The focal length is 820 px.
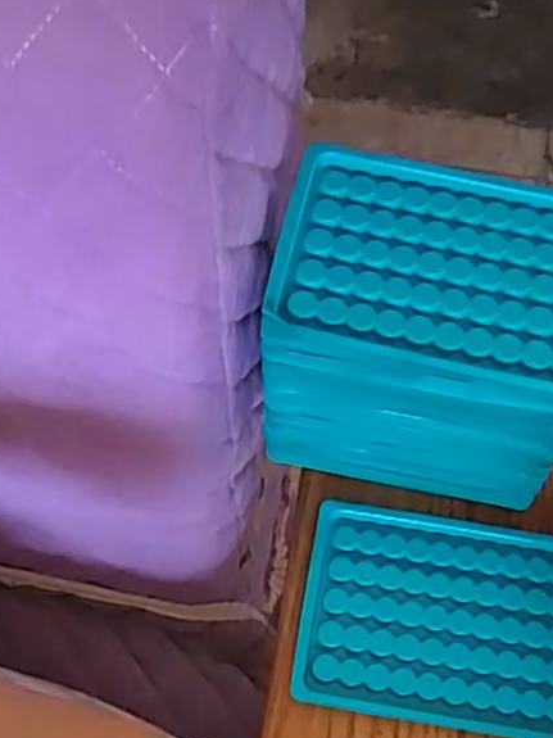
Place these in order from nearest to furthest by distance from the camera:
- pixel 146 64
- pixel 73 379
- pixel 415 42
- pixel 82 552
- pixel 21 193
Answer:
pixel 146 64
pixel 21 193
pixel 73 379
pixel 82 552
pixel 415 42

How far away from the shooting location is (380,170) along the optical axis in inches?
13.82

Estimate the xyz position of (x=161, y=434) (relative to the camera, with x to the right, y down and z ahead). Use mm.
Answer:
(-48, 28, 347)

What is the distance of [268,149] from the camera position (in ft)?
1.107

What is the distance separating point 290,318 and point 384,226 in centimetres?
5.8

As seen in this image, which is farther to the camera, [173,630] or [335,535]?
[173,630]

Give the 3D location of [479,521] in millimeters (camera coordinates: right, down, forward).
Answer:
(98, 73, 384)

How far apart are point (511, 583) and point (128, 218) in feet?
0.773

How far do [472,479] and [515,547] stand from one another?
0.039 m

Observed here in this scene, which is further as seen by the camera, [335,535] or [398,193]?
[335,535]

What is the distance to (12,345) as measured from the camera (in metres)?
0.317

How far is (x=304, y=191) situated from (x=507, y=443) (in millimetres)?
134

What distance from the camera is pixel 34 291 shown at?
0.966 ft

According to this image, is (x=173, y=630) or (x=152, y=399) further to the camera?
(x=173, y=630)

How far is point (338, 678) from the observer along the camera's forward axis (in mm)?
346

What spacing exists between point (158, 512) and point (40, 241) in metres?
0.162

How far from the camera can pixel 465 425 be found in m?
0.337

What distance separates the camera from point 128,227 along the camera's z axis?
269 millimetres

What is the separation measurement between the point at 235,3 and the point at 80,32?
4.5 cm

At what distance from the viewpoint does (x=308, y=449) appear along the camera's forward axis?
1.267 feet

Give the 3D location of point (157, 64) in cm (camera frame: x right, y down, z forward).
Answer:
(-3.2, -8.1, 23.4)

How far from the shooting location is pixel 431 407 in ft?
1.089

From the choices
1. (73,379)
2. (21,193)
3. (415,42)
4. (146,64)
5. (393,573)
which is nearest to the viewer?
(146,64)
